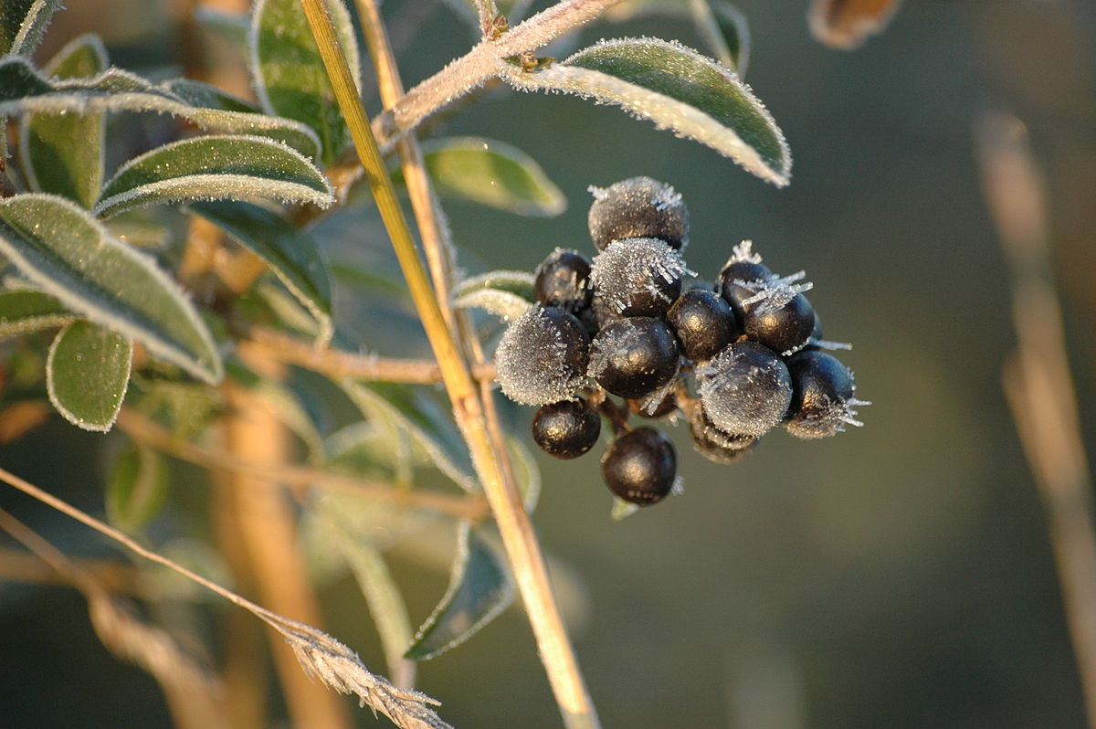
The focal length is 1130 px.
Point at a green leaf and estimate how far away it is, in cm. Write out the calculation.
Pixel: (672, 98)
Opposite edges: (508, 65), (785, 143)
Size in the image = √((785 - 508)² + (143 - 65)²) = 288 px
Real size ≈ 2.1 cm
Depth = focal length × real size / size in the image = 1130 × 2.1 / 288 = 8.2 cm
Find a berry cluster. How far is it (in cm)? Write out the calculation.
Pixel: (667, 349)
Opposite edges: (515, 319), (860, 401)
Size in the image = √((860 - 515)² + (401 - 319)²) = 355 px
Real size ≈ 2.9 cm
Depth = focal length × real size / size in the image = 1130 × 2.9 / 355 = 9.2 cm
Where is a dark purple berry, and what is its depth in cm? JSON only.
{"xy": [637, 213], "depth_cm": 9.5}
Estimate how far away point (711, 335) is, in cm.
9.0
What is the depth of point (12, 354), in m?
0.127
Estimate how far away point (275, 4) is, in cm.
10.9
